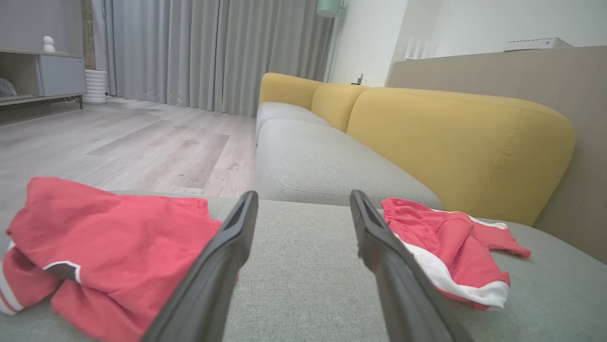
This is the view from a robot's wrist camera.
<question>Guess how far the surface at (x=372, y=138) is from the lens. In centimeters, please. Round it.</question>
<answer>The camera is separated from the surface at (x=372, y=138) by 132 cm.</answer>
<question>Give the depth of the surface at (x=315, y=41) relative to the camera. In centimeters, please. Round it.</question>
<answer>The depth of the surface at (x=315, y=41) is 332 cm.</answer>
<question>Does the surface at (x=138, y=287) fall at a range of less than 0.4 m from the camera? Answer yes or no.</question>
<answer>yes</answer>
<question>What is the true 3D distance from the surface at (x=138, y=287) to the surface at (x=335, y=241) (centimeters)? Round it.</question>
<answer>The 3D distance between the surface at (x=138, y=287) and the surface at (x=335, y=241) comes to 24 cm.</answer>
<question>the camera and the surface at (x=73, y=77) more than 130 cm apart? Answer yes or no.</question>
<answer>yes</answer>
